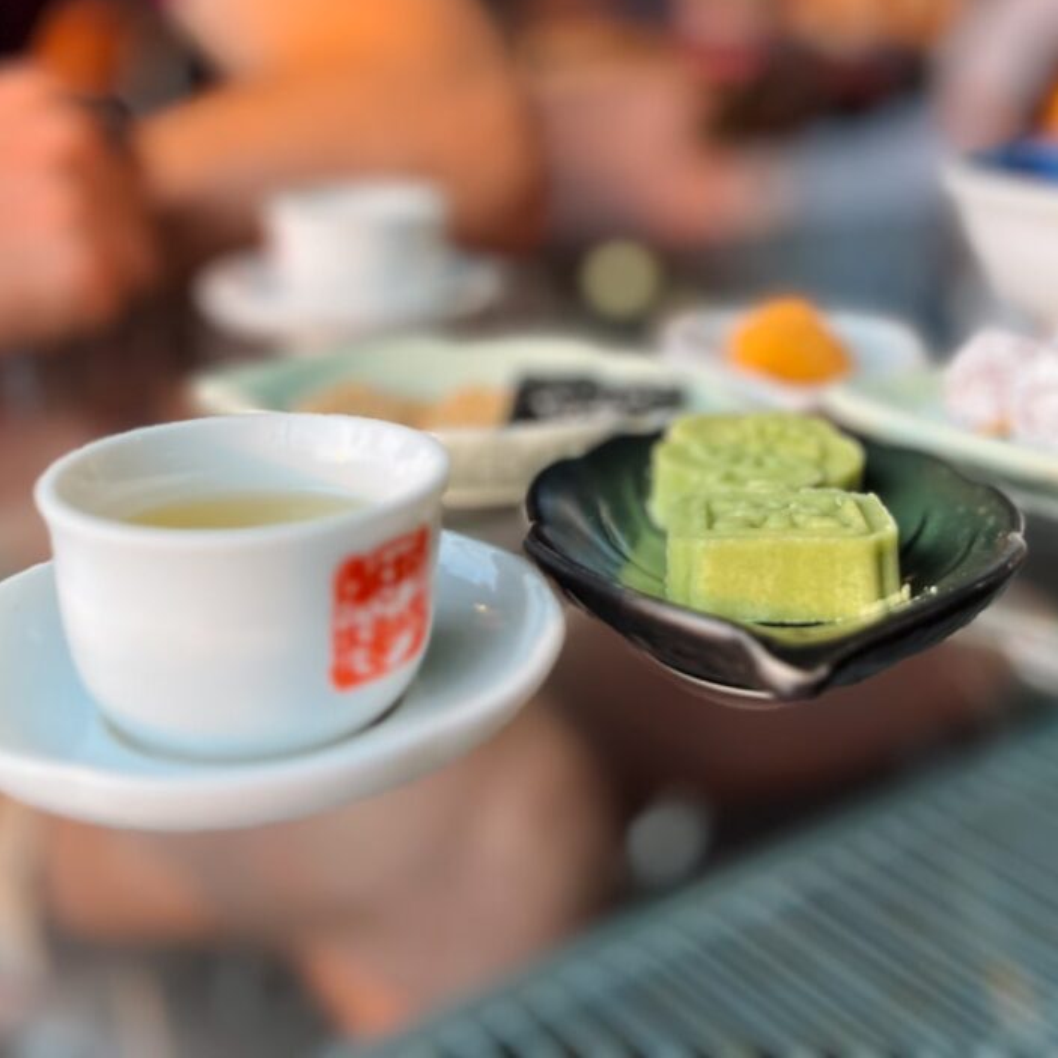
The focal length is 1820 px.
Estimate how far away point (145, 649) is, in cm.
30.9
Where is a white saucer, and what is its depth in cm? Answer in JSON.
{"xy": [124, 784], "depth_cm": 30.0}
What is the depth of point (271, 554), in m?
0.304
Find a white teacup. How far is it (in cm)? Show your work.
Location: (252, 583)
Edge pixels: (59, 604), (432, 556)
Size in the image = sqrt((432 - 59)**2 + (604 - 556)**2) = 376 px
True size ~ 6.4 cm
Distance from the camera = focal length * true size / size in the image = 1820 * 6.4 / 376 = 31.0 cm
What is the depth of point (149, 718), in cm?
31.2
